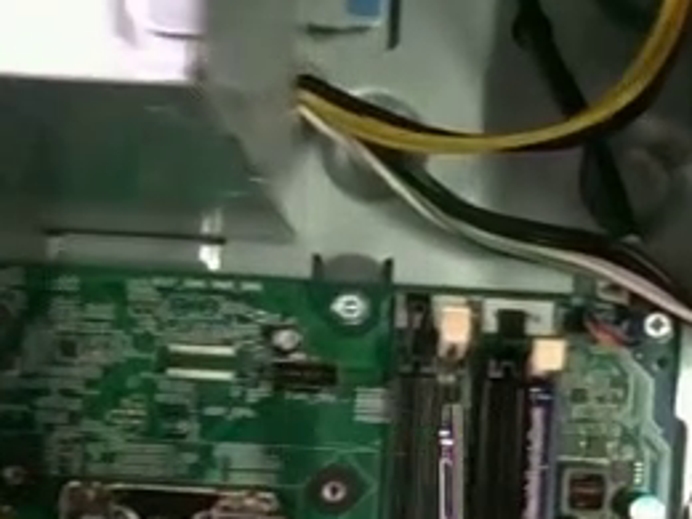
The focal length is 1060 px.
the spot at [75, 270] depth estimate (meters): 0.252
depth at the spot at [46, 78] (meters): 0.111
dist the spot at [139, 371] to the spot at [578, 232] (meters): 0.108
depth of the spot at [578, 232] (meters): 0.248
estimated depth of the spot at [139, 371] (meters): 0.249
the spot at [349, 405] z-depth (meters): 0.247
the spot at [105, 158]/the spot at [248, 336] farther from lens: spot at [248, 336]
